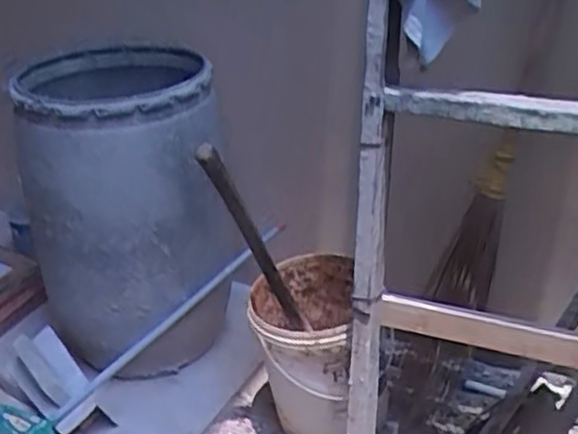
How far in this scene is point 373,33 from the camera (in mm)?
1068

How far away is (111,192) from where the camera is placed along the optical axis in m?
1.541

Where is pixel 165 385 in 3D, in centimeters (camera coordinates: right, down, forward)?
(-31.6, 43.4, 186.7)

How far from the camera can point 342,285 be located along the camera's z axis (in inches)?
68.51

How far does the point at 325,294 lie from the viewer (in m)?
1.788

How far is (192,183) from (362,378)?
21.56 inches

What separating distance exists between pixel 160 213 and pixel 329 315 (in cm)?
51.2

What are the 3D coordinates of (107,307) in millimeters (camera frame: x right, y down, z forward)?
(-415, 206, 1666)

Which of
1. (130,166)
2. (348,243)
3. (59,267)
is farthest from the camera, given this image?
(348,243)

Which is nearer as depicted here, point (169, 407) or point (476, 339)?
point (476, 339)

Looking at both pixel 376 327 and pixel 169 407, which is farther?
pixel 169 407

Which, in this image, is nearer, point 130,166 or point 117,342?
point 130,166

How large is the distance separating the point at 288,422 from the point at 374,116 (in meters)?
0.831

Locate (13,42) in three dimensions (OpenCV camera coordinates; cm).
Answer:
(-63.4, -40.1, 168.0)

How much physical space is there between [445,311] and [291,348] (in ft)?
1.130

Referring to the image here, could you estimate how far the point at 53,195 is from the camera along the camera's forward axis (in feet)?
5.039

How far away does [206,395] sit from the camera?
1.866 m

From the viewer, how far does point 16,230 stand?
2.158 meters

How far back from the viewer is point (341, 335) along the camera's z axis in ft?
4.822

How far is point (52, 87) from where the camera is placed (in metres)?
1.658

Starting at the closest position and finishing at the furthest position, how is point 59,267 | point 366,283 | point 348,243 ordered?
point 366,283 → point 59,267 → point 348,243

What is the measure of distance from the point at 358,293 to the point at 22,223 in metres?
1.243

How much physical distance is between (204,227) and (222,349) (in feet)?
1.488
